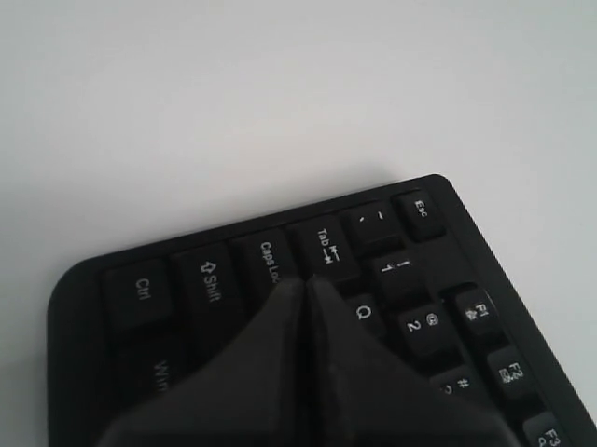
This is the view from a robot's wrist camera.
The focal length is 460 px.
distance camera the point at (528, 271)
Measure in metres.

around 0.176 m

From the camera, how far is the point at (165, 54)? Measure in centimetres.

around 20.2 cm

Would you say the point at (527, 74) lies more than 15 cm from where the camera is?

yes

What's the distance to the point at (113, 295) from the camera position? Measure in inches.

around 5.1 in

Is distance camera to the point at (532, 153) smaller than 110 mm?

no

